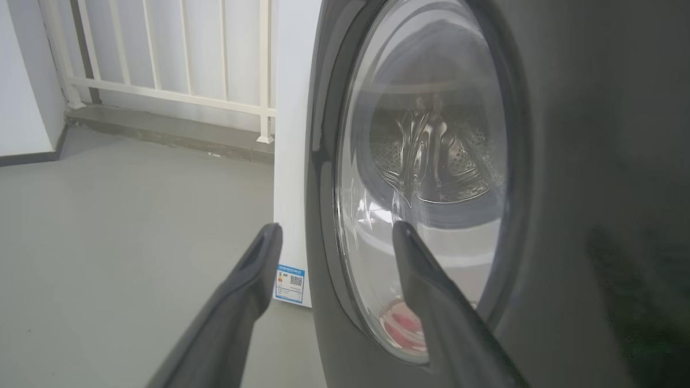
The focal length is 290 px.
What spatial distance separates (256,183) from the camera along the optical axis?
3.413 ft

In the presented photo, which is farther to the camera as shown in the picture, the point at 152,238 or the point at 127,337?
the point at 152,238

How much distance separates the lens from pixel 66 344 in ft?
1.579

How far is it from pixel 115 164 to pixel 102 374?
82.8 cm

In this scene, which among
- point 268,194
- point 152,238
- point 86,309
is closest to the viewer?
point 86,309

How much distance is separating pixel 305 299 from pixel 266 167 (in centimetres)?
68.1

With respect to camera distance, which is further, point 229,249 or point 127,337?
point 229,249

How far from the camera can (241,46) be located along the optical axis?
1.007 meters

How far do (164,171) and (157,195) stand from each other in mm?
165

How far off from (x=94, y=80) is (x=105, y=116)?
147mm

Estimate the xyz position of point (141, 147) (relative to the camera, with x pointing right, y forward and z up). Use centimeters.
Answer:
(-86.1, 115.2, 19.4)

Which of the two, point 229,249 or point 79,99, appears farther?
point 79,99

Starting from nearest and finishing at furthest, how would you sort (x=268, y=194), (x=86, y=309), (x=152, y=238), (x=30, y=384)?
(x=30, y=384)
(x=86, y=309)
(x=152, y=238)
(x=268, y=194)

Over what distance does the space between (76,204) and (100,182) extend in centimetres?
12.8

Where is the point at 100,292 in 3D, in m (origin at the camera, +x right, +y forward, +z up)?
(-0.526, 0.587, -0.214)

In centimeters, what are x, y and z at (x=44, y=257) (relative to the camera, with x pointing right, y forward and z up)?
(-70.4, 62.1, -15.1)

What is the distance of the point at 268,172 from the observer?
44.33 inches

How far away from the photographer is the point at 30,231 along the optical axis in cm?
67.6

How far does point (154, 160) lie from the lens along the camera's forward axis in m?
1.086

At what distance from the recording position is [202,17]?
97.9cm

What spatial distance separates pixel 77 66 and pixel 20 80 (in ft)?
1.006

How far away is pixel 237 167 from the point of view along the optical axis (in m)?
1.118

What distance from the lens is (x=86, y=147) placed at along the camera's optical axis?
109.2 centimetres
